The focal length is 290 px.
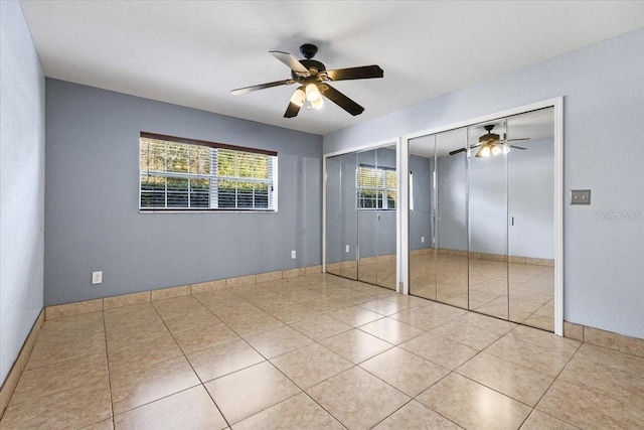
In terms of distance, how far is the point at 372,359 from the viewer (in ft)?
7.27

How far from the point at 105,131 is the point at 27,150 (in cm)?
124

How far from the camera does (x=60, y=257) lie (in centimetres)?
311

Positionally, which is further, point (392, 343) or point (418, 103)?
point (418, 103)

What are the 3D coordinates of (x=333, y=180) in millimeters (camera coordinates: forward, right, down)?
(5266, 210, -621)

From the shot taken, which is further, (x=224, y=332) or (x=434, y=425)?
(x=224, y=332)

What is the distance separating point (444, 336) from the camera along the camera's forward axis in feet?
8.60

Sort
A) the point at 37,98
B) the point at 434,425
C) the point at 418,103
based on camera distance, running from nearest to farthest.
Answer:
1. the point at 434,425
2. the point at 37,98
3. the point at 418,103

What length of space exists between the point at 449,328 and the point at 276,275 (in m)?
2.78

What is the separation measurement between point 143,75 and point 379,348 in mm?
3532

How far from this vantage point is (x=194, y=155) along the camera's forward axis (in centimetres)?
405

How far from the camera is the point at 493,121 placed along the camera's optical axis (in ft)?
10.3

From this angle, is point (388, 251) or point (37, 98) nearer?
point (37, 98)

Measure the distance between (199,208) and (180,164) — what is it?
0.64 m

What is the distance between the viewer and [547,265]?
276 cm

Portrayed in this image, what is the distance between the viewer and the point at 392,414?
1.61 meters

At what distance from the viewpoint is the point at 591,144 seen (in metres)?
2.49

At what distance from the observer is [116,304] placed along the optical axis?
3.41m

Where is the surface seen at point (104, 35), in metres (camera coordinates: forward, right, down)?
(2.37, -1.78, -1.46)

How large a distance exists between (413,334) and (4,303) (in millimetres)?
2945

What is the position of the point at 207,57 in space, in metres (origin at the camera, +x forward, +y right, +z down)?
(2.71, -1.07, -1.47)

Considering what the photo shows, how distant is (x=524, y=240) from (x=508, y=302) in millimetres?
694

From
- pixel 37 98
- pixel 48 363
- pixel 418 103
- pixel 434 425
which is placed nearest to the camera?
pixel 434 425
